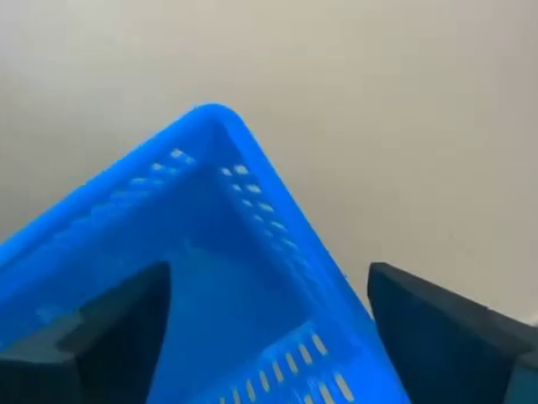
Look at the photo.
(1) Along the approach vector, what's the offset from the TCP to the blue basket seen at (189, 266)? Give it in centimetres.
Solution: 4.2
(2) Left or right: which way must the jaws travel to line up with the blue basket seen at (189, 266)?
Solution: left
